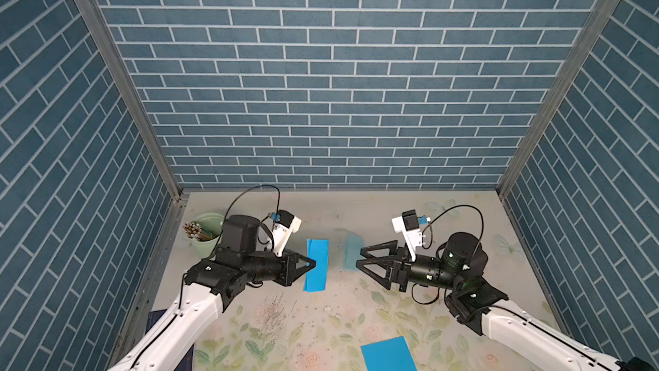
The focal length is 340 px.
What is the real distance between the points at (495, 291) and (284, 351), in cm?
52.5
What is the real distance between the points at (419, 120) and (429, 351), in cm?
66.4
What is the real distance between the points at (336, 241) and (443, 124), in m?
0.491
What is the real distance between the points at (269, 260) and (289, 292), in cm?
33.1
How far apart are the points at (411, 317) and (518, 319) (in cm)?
41.2
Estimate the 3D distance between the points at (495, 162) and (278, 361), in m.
0.949
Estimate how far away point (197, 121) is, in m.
1.054
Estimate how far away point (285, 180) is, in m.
1.248
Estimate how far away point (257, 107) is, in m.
1.014
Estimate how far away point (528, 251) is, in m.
1.128
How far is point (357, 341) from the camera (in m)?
0.892
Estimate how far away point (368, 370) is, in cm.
84.5
